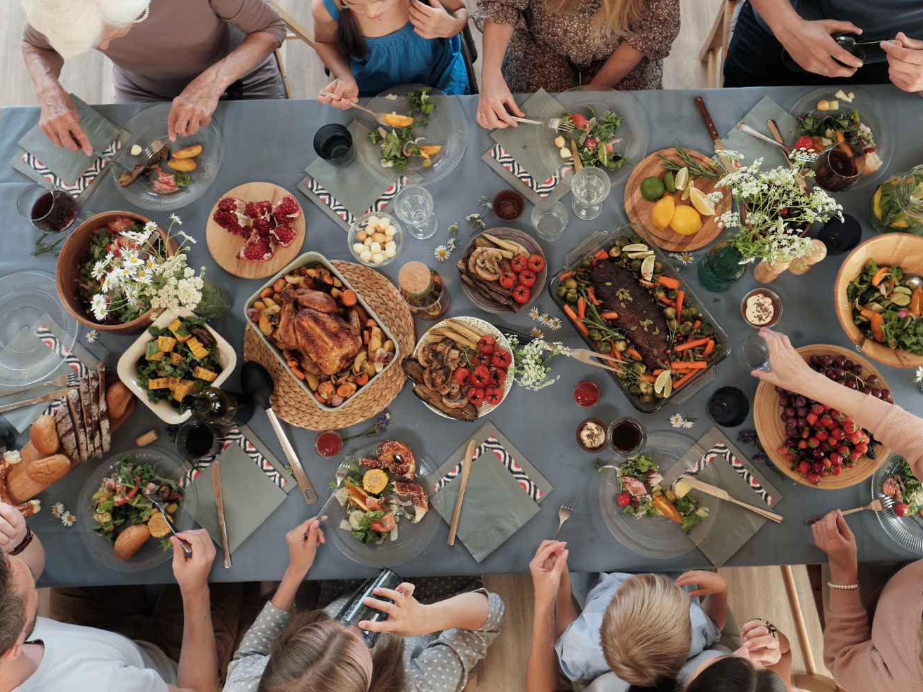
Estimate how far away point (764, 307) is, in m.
2.209
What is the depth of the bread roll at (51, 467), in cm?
203.9
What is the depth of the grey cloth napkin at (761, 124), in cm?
238.1
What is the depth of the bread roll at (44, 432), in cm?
203.5
